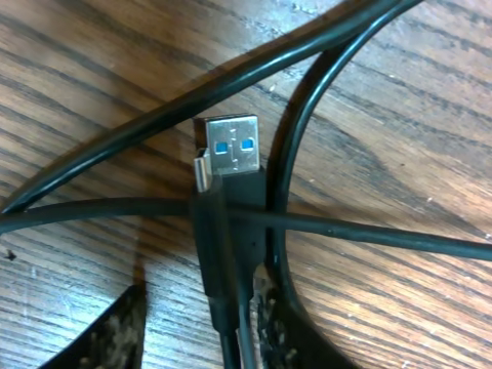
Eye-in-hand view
Operator: What's the left-right and up-down distance between where the gripper is pointing and the USB plug near (231, 149)?
Robot: In its own frame, the gripper should go toward the USB plug near (231, 149) by 0.7 cm to the right and 4.5 cm up.
